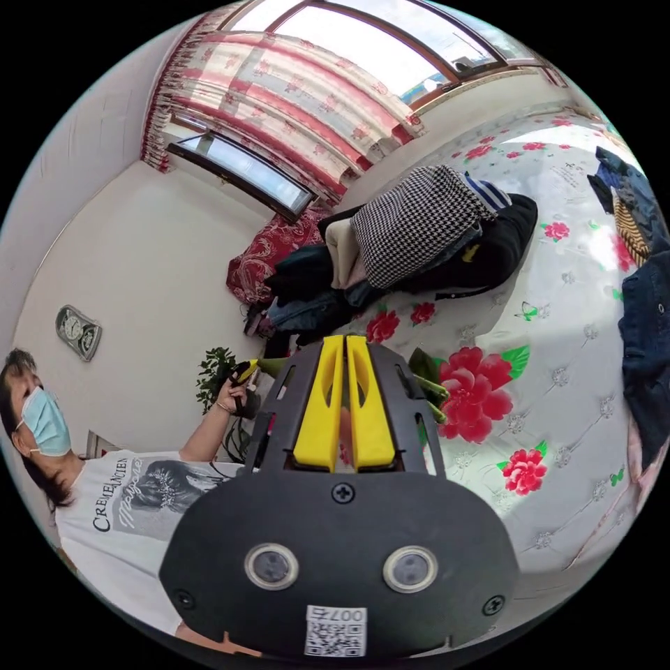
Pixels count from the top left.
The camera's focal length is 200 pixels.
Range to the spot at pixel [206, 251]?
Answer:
The spot at pixel [206, 251] sits about 5.0 feet away.
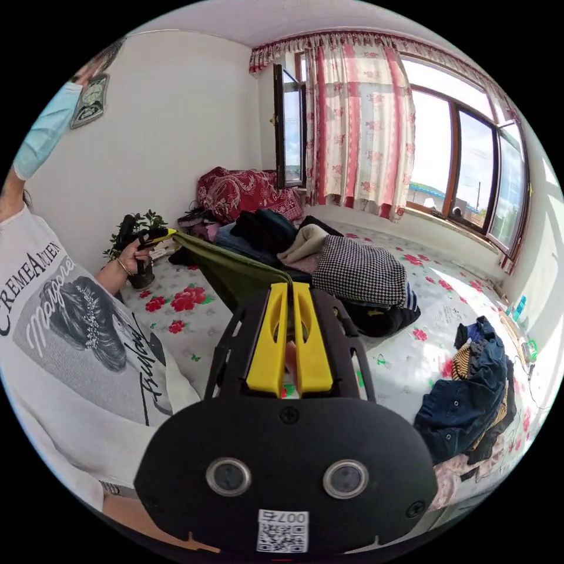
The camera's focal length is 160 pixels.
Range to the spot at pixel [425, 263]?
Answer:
The spot at pixel [425, 263] sits about 4.0 feet away.
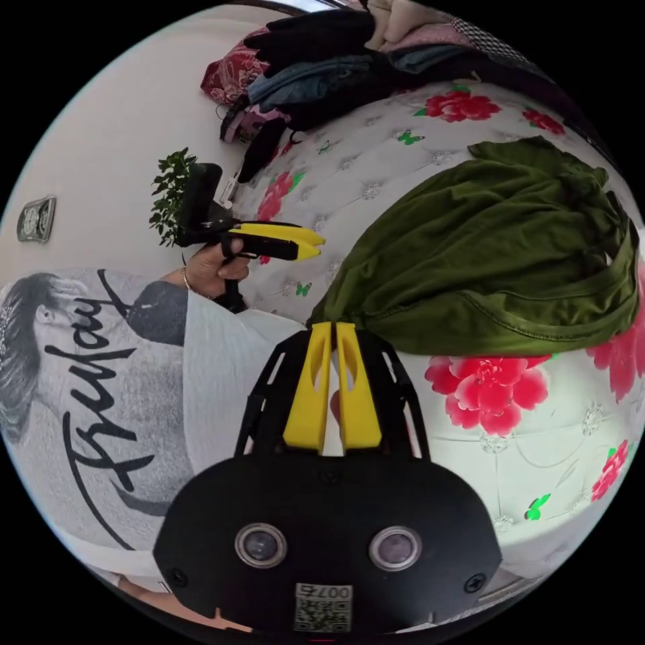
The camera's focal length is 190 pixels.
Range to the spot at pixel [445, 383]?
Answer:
The spot at pixel [445, 383] sits about 0.6 feet away.
